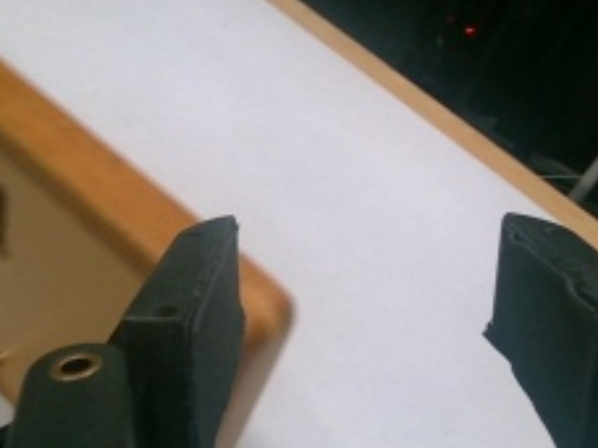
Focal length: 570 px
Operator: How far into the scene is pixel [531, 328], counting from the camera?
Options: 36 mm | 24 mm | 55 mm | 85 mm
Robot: 85 mm
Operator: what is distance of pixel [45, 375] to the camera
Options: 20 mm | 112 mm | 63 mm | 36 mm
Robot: 63 mm
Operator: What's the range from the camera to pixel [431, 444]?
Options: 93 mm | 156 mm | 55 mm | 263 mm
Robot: 263 mm
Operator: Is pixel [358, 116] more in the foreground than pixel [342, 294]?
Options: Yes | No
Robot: No
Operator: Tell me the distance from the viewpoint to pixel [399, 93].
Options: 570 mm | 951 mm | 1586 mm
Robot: 570 mm
